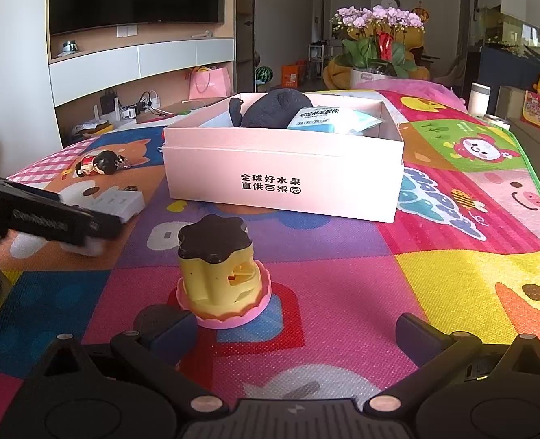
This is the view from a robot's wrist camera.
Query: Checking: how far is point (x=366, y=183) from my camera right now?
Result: I'd estimate 22.0 cm.
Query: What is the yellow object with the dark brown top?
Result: It is a toy shaped like a pudding with a smiling mouth.
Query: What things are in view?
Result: Pudding-shaped toy, pale pink box, colourful cloth, potted flowers, pink bag, gripper fingers.
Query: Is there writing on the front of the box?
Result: Yes, dark Chinese characters.
